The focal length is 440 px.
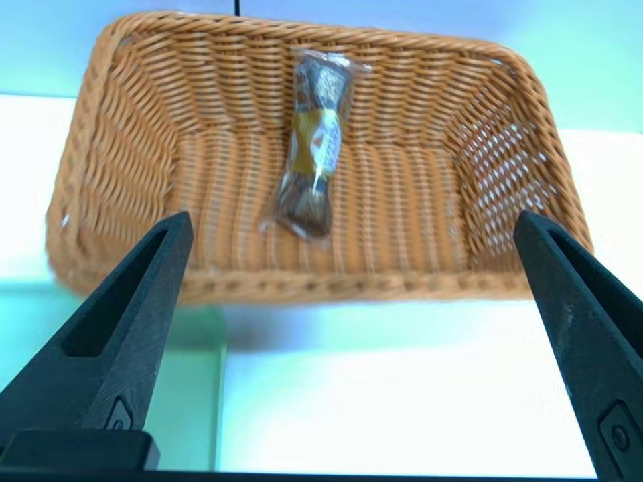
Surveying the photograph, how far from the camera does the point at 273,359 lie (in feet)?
0.924

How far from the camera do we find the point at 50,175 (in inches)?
12.69

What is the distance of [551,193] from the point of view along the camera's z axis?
0.877ft

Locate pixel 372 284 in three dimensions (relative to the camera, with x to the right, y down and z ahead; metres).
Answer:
(0.025, 0.022, 0.217)

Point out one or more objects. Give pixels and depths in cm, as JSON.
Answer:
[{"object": "snack bar", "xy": [314, 147], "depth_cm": 28.4}, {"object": "orange wicker basket", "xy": [150, 134], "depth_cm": 30.5}]

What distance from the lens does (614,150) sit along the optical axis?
0.410 meters

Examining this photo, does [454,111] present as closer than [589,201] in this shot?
Yes

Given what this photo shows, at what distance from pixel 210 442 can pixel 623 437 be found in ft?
0.755

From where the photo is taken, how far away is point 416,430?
0.897 feet

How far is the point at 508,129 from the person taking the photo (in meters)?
0.311

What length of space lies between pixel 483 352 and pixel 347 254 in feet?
0.383

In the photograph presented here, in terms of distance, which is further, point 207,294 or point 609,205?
point 609,205

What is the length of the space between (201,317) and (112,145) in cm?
12.1

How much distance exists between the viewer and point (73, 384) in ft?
0.219

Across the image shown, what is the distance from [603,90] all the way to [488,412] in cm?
29.3

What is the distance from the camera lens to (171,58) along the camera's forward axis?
0.304 m

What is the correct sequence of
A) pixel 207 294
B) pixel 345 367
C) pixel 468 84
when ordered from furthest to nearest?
pixel 468 84 > pixel 345 367 > pixel 207 294

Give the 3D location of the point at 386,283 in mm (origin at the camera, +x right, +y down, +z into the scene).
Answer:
(32, 21, 218)
